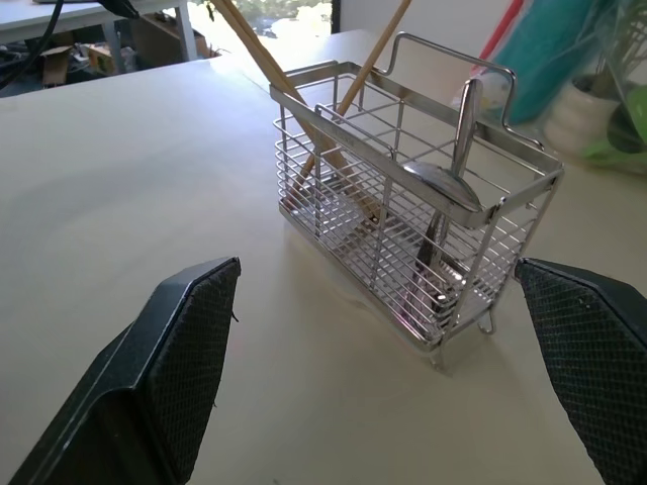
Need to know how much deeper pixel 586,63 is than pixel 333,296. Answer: Pixel 586,63 sits 0.148 metres further back.
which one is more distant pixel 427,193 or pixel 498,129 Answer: Pixel 498,129 is further away.
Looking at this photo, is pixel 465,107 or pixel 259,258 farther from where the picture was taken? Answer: I'd go with pixel 259,258.
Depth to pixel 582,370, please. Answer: 0.075 metres, roughly.
